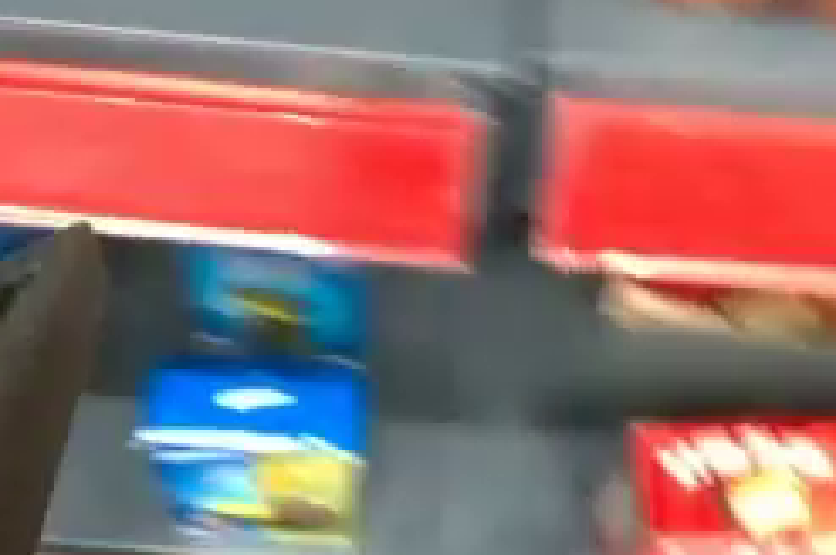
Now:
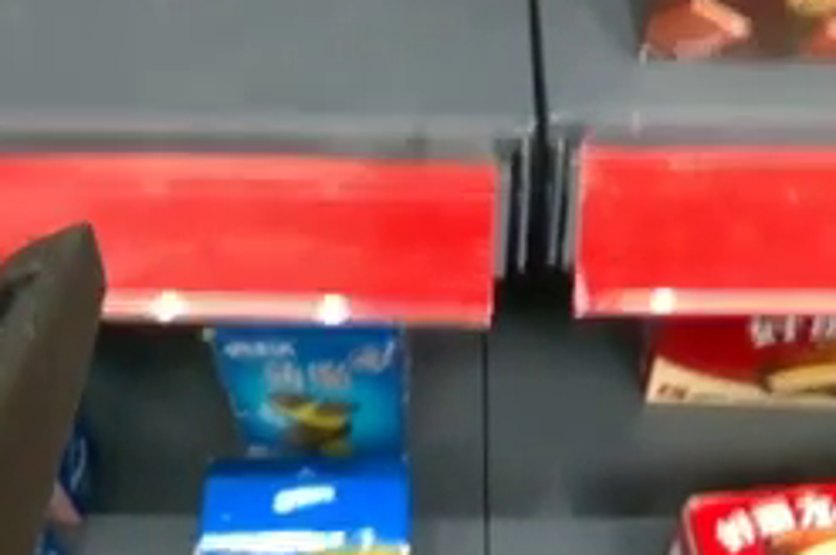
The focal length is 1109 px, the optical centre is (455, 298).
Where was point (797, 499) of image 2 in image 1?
[747, 436]
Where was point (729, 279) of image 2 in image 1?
[711, 246]
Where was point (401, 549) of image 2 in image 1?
[348, 458]
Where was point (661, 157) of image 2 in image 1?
[646, 114]
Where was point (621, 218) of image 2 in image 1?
[601, 176]
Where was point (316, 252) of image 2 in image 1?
[283, 181]
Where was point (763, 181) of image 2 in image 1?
[757, 149]
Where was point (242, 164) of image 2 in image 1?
[208, 82]
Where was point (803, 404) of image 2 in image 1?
[768, 341]
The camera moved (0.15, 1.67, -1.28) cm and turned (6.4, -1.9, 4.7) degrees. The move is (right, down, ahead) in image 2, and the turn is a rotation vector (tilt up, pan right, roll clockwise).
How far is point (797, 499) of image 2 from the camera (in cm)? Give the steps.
Match in image 1: (747, 436)
Lens distortion: small
Without the rotation = (747, 436) rotated by (-6.4, 1.9, -4.7) degrees = (809, 539)
Disparity in y = 539 − 499 = 40 px
Pixels from centre = 539 − 298 = 241 px
Depth = (focal length × move down − pixels from centre × move ahead) ÷ disparity = (1109 × 1.67 − 241 × (-1.28)) ÷ 40 = (1852.03 − (-308.48)) ÷ 40 = 2160.51 ÷ 40 = 54.0 cm
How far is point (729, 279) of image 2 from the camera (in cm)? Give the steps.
Match in image 1: (711, 246)
Lens distortion: small
Without the rotation = (711, 246) rotated by (-6.4, 1.9, -4.7) degrees = (750, 347)
Disparity in y = 347 − 279 = 68 px
Pixels from centre = 347 − 298 = 49 px
Depth = (focal length × move down − pixels from centre × move ahead) ÷ disparity = (1109 × 1.67 − 49 × (-1.28)) ÷ 68 = (1852.03 − (-62.72)) ÷ 68 = 1914.75 ÷ 68 = 28.2 cm
